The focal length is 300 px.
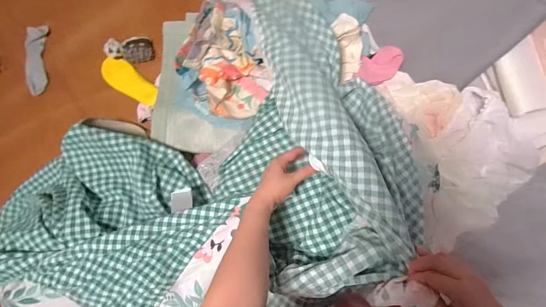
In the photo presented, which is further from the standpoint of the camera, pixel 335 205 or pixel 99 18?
pixel 99 18

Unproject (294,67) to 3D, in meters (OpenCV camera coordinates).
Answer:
(0.040, -0.162, 0.563)

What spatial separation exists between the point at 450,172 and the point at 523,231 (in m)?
0.872

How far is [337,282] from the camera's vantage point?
47.6 centimetres

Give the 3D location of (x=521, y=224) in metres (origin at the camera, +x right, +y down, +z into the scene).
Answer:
(0.989, 0.283, 1.188)

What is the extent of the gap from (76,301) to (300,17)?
29.72 inches

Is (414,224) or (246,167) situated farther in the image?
(246,167)

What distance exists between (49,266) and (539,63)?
1038 millimetres

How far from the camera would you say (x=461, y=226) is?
65.5cm

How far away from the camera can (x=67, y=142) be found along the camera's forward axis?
2.328ft

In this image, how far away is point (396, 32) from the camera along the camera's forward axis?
2.147ft

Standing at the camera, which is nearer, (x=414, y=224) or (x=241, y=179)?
(x=414, y=224)

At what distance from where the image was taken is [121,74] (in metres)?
0.828

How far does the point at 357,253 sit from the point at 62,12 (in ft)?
3.305

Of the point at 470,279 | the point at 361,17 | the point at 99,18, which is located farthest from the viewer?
the point at 99,18

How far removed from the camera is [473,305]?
35.5 centimetres

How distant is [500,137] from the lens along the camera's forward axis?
60.8 cm

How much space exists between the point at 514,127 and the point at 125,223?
875 mm

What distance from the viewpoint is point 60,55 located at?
33.97 inches

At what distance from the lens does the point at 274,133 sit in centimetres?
65.5

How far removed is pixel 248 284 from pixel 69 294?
45.9 cm

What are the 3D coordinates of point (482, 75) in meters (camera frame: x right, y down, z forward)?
(0.438, -0.163, 0.628)

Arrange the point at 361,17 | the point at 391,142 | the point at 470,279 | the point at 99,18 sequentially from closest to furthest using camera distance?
the point at 470,279 < the point at 391,142 < the point at 361,17 < the point at 99,18
